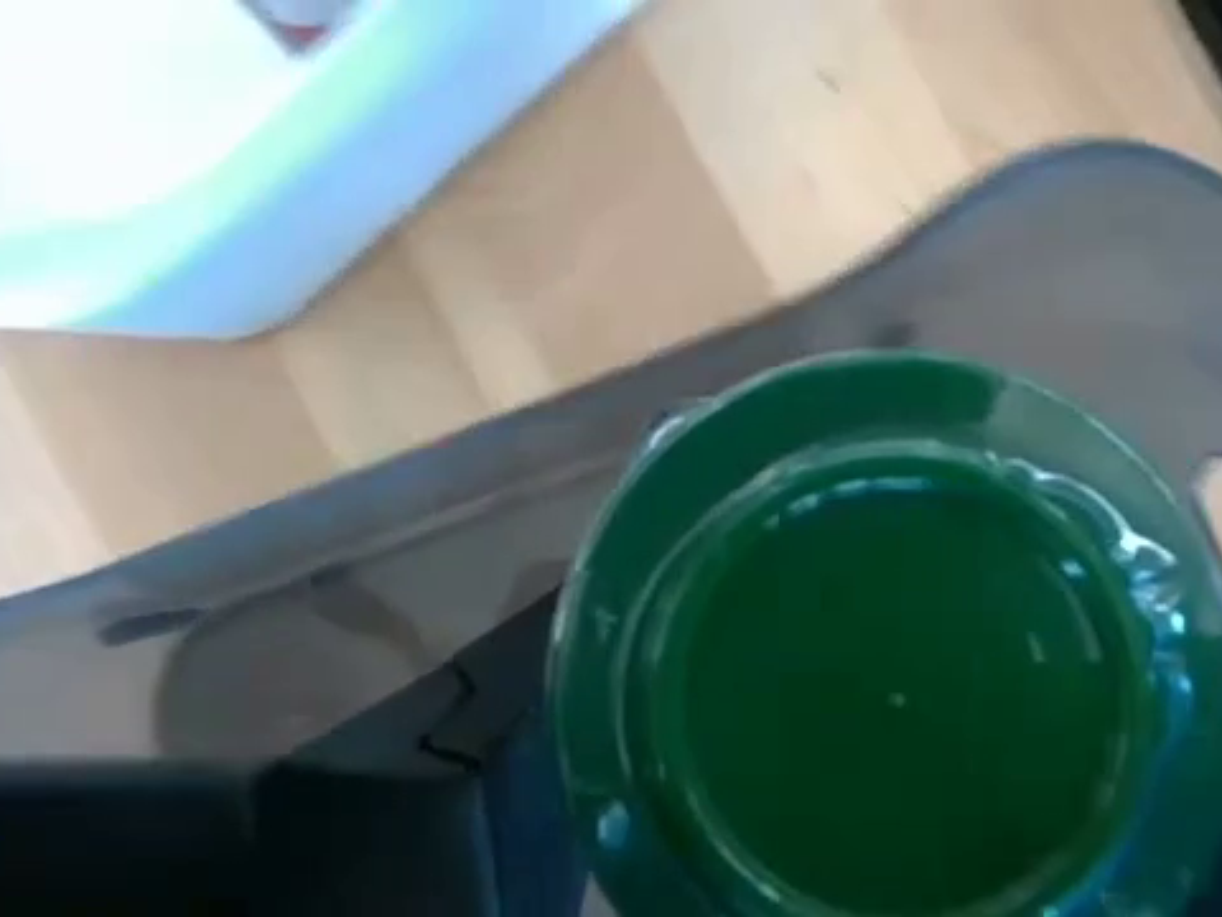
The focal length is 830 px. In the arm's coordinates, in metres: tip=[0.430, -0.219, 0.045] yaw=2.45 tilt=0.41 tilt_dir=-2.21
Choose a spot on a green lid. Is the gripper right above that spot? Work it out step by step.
Green lid: pixel (905, 635)
Going straight down, the gripper lands at: (814, 594)
Offset right in the image ≈ 0.002 m
Offset up in the image ≈ 0.003 m
Image right, in the arm's axes = (cos(yaw), sin(yaw)) = (cos(2.45), sin(2.45)) = (-0.770, 0.638)
Image up, in the arm's axes = (-sin(yaw), cos(yaw)) = (-0.638, -0.770)
Move = offset right × image right + offset up × image up = 0.002 × (-0.770, 0.638) + 0.003 × (-0.638, -0.770) = (-0.003, -0.001) m
New position = tip + move = (0.430, -0.219) + (-0.003, -0.001) = (0.427, -0.220) m
Length of the move = √((-0.003)² + (-0.001)²) = 0.003 m
Lined up (within 0.02 m)? 0.003 < 0.02, so yes
